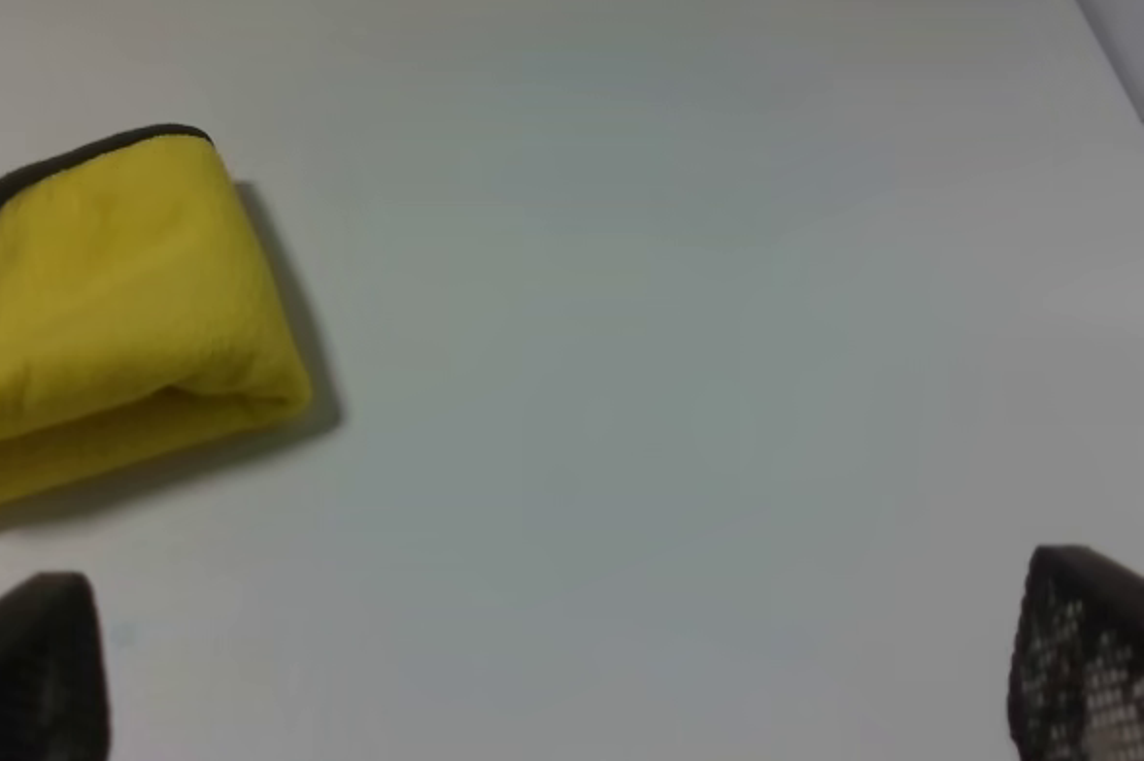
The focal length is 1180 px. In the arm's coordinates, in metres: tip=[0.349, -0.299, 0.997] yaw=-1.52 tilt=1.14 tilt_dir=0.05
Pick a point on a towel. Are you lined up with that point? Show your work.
Towel: pixel (98, 303)
Where the gripper would land if lowered straight down: below the image
Offset right in the image ≈ -0.147 m
Offset up in the image ≈ 0.247 m
Image right, in the arm's axes = (cos(yaw), sin(yaw)) = (cos(-1.52), sin(-1.52)) = (0.051, -0.999)
Image up, in the arm's axes = (-sin(yaw), cos(yaw)) = (0.999, 0.051)
Move = offset right · image right + offset up · image up = -0.147 · (0.051, -0.999) + 0.247 · (0.999, 0.051) = (0.239, 0.159) m
Goal = tip + move = (0.349, -0.299) + (0.239, 0.159) = (0.588, -0.140) m
Distance to move = √(0.239² + 0.159²) = 0.287 m
Lined up (within 0.02 m)? 0.287 ≥ 0.02, so no
